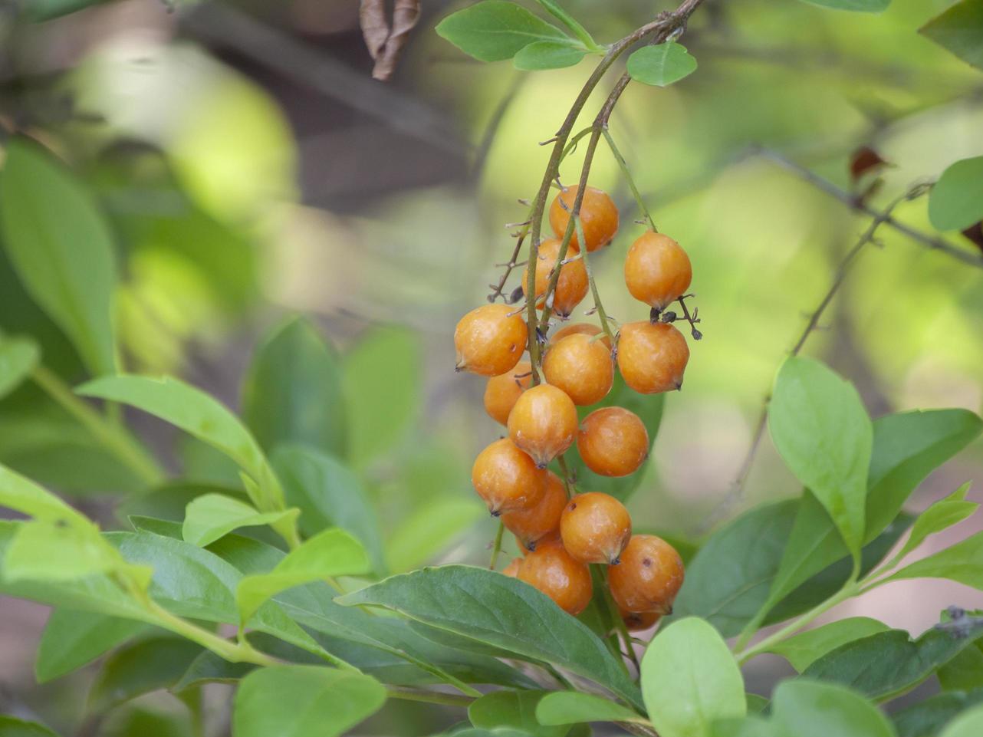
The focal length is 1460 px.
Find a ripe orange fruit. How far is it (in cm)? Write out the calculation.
Position in the image: (646, 576)
Opposite edges: (630, 612), (662, 540)
Size in the image = √((662 - 630)² + (612 - 540)²) = 79 px
True size ≈ 1.1 cm
Distance from the camera = focal length × true size / size in the image = 1460 × 1.1 / 79 = 20.3 cm
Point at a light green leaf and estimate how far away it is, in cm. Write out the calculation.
Position in the image: (824, 441)
Opposite edges: (795, 357), (858, 554)
Size in the image = √((858 - 795)² + (554 - 357)²) = 207 px
True size ≈ 3.0 cm
Distance from the camera = focal length × true size / size in the image = 1460 × 3.0 / 207 = 21.2 cm
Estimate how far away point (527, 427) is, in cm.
19.5
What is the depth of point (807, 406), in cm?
21.5
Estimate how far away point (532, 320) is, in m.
0.198
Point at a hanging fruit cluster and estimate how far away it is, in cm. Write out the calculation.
Position in the image: (556, 419)
Opposite edges: (576, 186), (576, 612)
Size in the image = 612 - 186 = 426 px
True size ≈ 5.9 cm
Distance from the camera = focal length × true size / size in the image = 1460 × 5.9 / 426 = 20.2 cm
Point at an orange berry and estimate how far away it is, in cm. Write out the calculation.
Position in the image: (544, 422)
Opposite edges: (539, 467), (548, 383)
Size in the image = √((548 - 539)² + (467 - 383)²) = 84 px
True size ≈ 1.1 cm
Distance from the camera = focal length × true size / size in the image = 1460 × 1.1 / 84 = 19.1 cm
